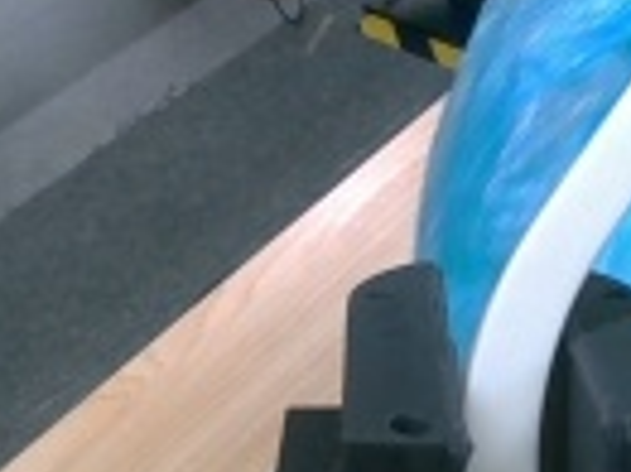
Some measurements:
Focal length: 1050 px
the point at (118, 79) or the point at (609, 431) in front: The point at (609, 431)
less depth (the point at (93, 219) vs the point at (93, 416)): The point at (93, 416)
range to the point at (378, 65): 5.7 feet
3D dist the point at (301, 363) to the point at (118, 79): 4.4 feet
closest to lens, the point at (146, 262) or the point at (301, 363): The point at (301, 363)
